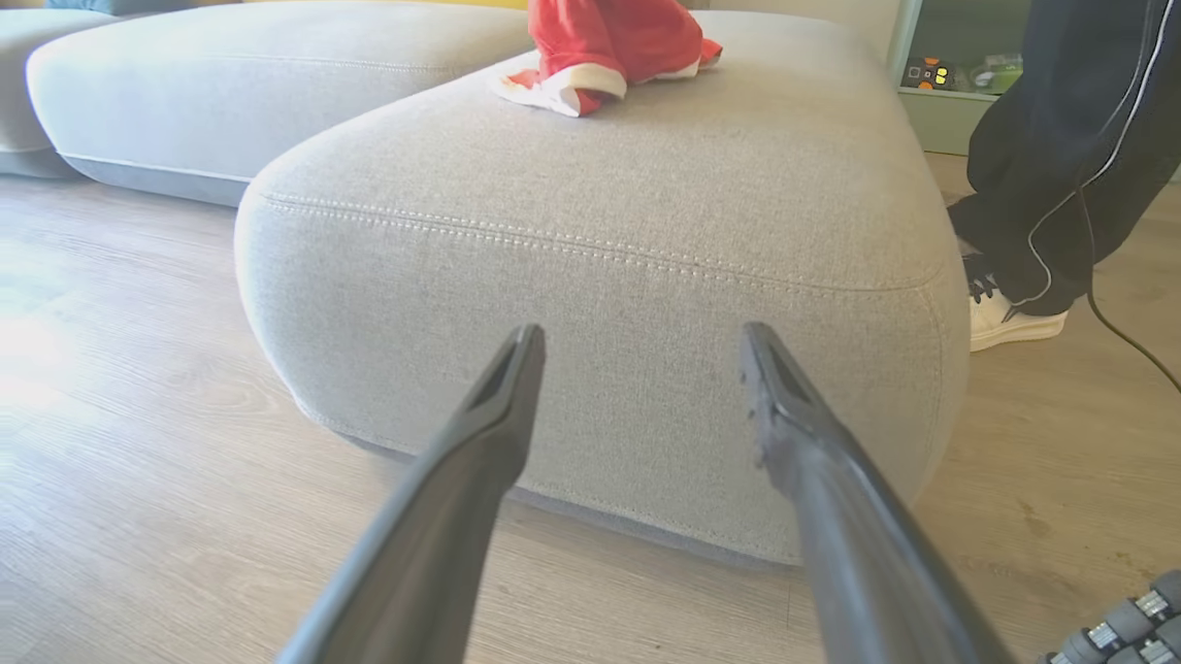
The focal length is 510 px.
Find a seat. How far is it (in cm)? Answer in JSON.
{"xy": [618, 179], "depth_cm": 35.7}
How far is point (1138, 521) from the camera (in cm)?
51.6
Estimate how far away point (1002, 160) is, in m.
0.740
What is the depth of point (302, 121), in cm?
80.3
